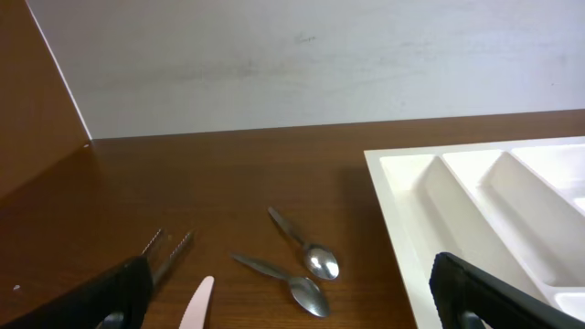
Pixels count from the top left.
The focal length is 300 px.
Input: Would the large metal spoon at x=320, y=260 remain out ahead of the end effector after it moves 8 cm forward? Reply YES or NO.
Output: YES
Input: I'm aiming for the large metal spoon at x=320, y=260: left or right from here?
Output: Right, that's it.
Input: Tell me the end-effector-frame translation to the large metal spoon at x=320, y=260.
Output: It's 2.7 cm to the right, 14.3 cm down and 15.4 cm forward in the gripper's frame.
